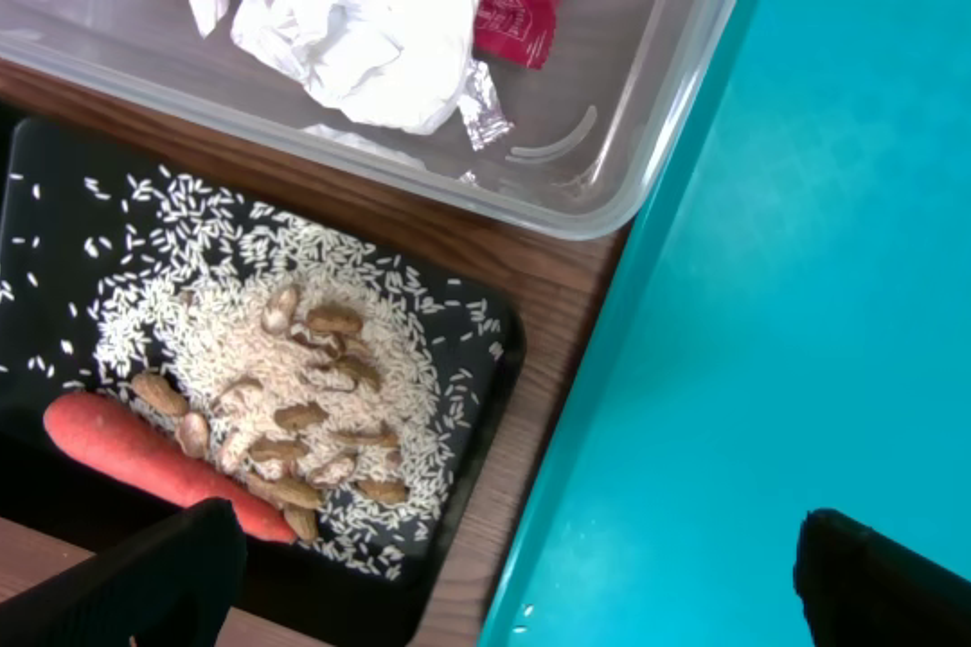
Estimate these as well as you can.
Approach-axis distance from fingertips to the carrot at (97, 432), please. 15.6 centimetres from the fingertips.
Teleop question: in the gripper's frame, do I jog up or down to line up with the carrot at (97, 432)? In the gripper's frame, the vertical direction toward the carrot at (97, 432) is down.
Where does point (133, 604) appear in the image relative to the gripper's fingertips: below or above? Point (133, 604) appears below the gripper's fingertips in the image.
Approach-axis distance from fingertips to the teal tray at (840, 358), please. 15.6 centimetres from the fingertips.
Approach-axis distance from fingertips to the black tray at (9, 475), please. 16.2 centimetres from the fingertips.
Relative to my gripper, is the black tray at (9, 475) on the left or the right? left
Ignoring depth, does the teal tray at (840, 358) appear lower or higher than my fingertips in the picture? In the picture, the teal tray at (840, 358) appears higher than the fingertips.
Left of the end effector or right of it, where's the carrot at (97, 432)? Going by the photo, left.
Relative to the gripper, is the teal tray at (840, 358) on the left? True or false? False.
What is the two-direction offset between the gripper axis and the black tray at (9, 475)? It's 26.4 centimetres to the left and 12.9 centimetres down in the gripper's frame.
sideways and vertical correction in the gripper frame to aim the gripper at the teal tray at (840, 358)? The in-plane displacement from the gripper axis to the teal tray at (840, 358) amounts to 14.2 centimetres to the right and 5.5 centimetres down.
